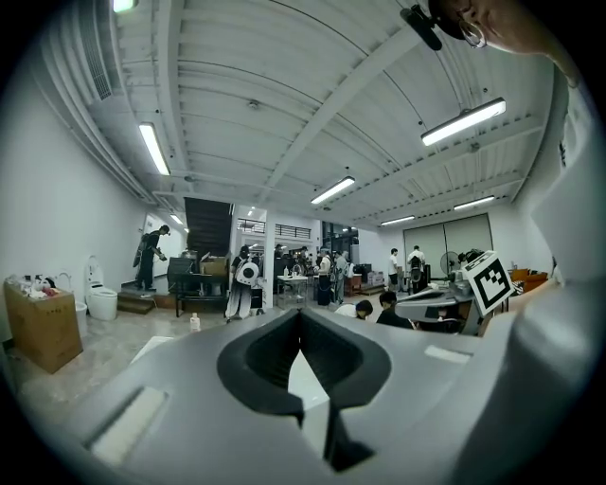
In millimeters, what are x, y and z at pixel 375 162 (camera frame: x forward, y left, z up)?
(2126, -1316, 1338)

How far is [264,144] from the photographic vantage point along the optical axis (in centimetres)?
186.9

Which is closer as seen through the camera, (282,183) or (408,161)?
(408,161)

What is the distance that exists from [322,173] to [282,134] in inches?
44.66

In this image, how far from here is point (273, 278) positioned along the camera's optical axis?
3.617 m

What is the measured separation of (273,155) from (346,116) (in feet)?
4.112

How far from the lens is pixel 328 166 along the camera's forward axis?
7.754 ft

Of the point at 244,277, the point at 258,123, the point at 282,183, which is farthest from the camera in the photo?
the point at 282,183

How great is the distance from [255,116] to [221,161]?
1162 millimetres

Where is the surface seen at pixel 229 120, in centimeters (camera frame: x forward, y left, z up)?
(138.6, 87.9, 150.4)

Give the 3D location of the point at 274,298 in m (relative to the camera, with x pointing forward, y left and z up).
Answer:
(3.643, 0.677, -1.595)

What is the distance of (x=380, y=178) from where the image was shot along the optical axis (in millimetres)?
2582

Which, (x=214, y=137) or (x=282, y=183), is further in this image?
(x=282, y=183)

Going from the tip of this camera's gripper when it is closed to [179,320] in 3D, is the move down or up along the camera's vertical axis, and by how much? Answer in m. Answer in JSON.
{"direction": "down", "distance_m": 1.396}

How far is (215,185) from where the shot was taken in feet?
9.480

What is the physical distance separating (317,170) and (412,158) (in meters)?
1.702

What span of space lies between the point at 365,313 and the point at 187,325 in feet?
9.147

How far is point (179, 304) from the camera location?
2327mm

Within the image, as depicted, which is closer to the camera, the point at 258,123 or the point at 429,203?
the point at 258,123

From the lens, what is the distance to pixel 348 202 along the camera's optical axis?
11.490ft

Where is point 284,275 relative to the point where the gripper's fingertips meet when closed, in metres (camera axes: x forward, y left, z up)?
(3.591, 0.400, -0.890)

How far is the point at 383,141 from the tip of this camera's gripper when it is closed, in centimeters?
244.2

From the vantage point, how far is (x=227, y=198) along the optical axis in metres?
3.266

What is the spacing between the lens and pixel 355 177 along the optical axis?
2.643m

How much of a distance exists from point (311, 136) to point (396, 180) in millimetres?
1900

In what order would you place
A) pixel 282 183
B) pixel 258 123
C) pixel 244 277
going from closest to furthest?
pixel 258 123
pixel 244 277
pixel 282 183

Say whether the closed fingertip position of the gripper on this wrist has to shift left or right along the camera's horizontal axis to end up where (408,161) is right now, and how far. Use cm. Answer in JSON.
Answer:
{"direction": "right", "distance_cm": 188.3}
